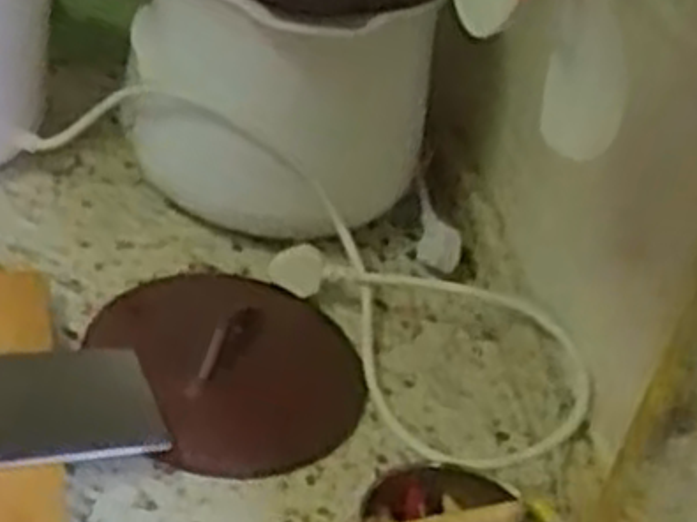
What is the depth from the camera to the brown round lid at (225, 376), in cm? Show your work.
Edge pixels: (83, 346), (355, 348)
Real span across the line of sight ≈ 16.2 cm
Apparent span = √((355 - 83)² + (348 - 346)²) = 272 px
Focal length ≈ 1270 px
Depth = focal length × real span / apparent span = 1270 × 16.2 / 272 = 75.6 cm
